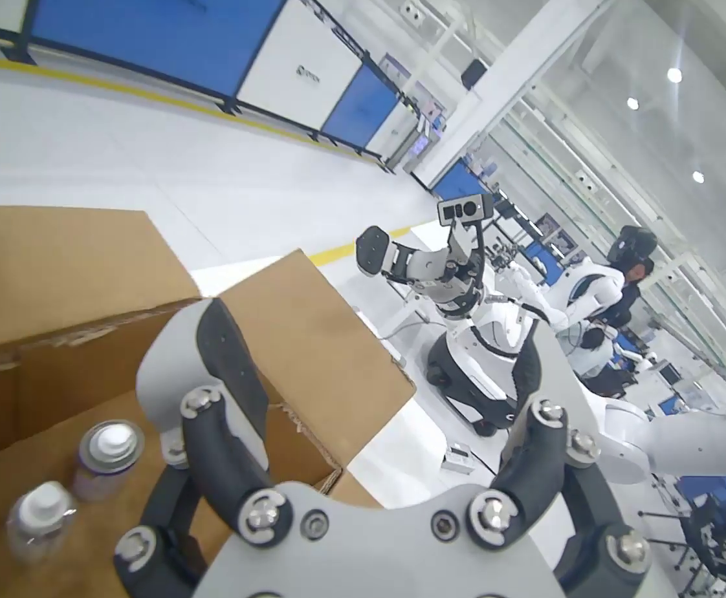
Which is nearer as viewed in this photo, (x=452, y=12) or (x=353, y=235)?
(x=353, y=235)

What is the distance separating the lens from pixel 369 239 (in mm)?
367

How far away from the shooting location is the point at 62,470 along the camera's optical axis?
0.282m

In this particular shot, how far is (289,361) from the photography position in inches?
12.66

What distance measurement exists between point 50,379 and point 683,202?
8.687m

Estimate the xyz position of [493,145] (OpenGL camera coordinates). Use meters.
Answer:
(2.810, 3.334, -6.539)

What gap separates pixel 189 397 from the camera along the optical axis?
76mm

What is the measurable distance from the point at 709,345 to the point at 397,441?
7909 millimetres

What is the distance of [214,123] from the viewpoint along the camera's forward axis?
2478 millimetres

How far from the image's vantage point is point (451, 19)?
17.351 feet

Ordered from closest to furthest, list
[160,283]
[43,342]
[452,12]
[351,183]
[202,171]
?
[43,342]
[160,283]
[202,171]
[351,183]
[452,12]

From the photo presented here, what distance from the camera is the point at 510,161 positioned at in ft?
21.515

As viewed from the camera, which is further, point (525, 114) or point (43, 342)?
point (525, 114)

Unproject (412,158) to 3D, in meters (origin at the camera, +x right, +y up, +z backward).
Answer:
(0.993, 2.810, -6.180)

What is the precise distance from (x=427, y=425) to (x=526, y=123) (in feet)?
24.870

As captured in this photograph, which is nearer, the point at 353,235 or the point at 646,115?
the point at 353,235

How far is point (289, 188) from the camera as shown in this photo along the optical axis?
103.80 inches

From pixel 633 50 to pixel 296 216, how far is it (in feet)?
22.890

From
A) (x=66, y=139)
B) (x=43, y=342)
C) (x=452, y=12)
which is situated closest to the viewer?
(x=43, y=342)

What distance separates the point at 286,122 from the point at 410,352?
2922mm

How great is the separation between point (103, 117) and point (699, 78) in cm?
769.9

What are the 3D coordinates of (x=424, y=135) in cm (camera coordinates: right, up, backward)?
(114.4, 306.8, -576.2)

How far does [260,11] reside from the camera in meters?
2.250
